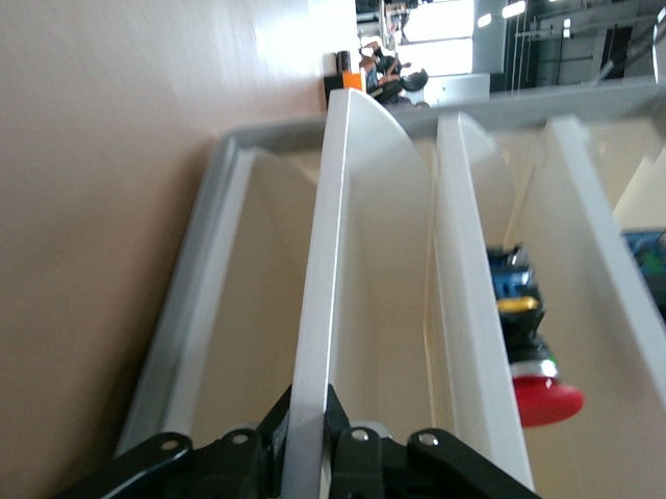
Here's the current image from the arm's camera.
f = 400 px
**Question:** How far is the point at (478, 319) from where the picture was taken? Round it. Reply in plain English.
**Answer:** It's about 18 cm away.

**Question:** What depth does the camera see the point at (374, 463) at? Round it. Reply in plain English.
**Answer:** It's roughly 10 cm from the lens.

**Question:** From where this photo was taken, how far away is the point at (122, 104)? Round it. Reply in plain English.
**Answer:** 18 cm from the camera.

